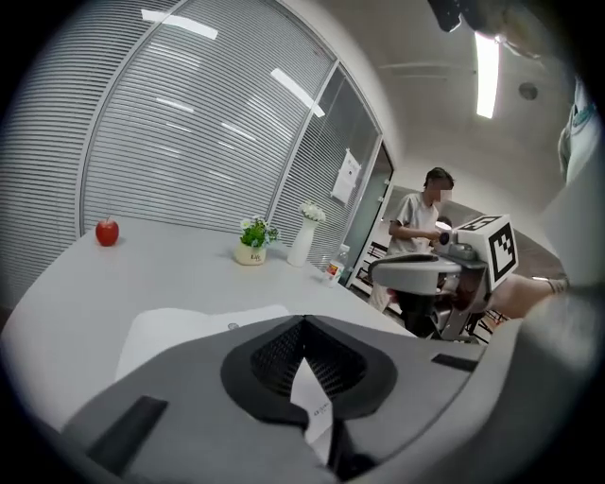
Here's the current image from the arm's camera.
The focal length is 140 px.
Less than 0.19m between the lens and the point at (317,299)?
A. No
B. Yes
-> A.
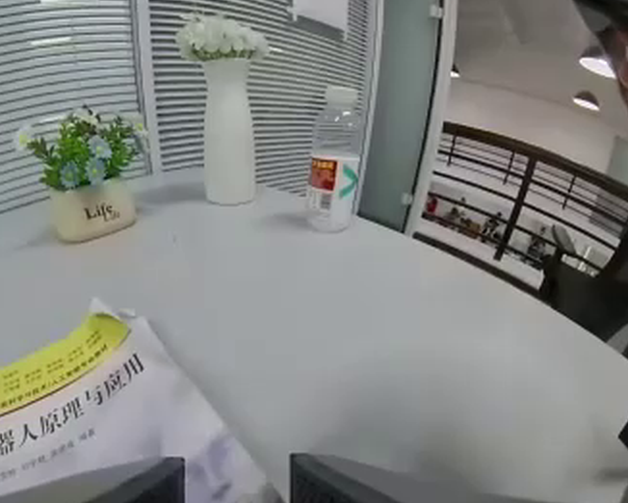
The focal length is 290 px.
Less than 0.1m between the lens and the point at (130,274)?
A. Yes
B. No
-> B.
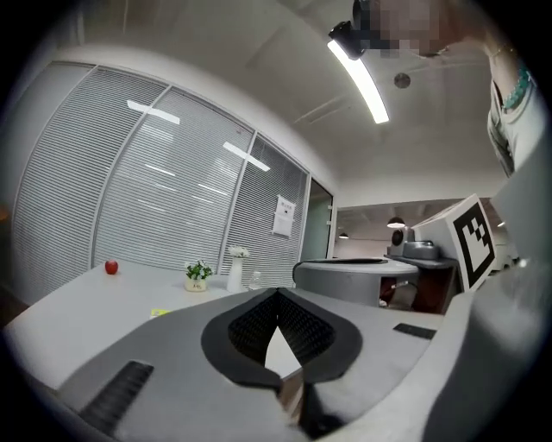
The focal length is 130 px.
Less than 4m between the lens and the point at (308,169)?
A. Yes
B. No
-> A.
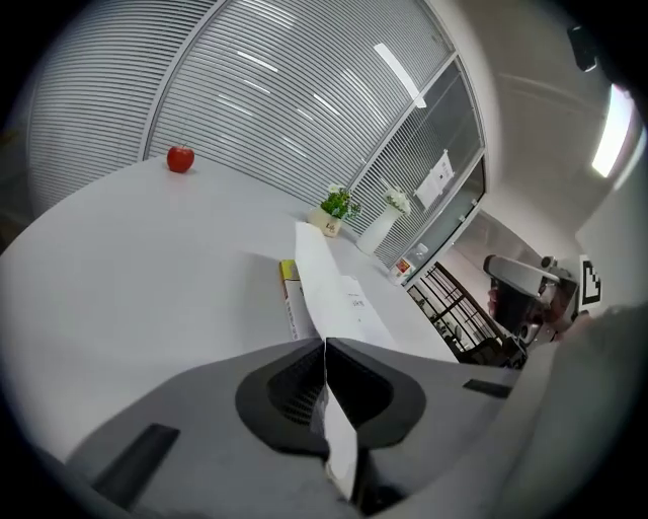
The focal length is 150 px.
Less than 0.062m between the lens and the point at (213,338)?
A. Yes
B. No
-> B.
